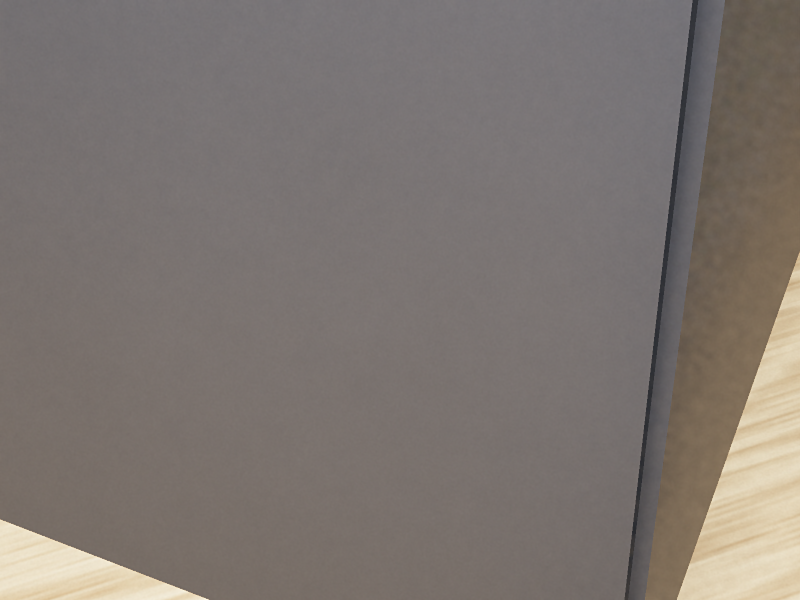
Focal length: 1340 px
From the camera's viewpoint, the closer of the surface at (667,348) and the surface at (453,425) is the surface at (667,348).
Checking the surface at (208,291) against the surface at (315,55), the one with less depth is the surface at (315,55).
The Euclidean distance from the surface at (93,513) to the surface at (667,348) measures 18.8 centimeters.
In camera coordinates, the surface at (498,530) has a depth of 27.8 centimeters.
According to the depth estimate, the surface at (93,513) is 35.6 centimeters from the camera.
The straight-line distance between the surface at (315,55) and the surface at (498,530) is 11.6 centimeters.
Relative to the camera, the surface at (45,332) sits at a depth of 30.1 centimeters.
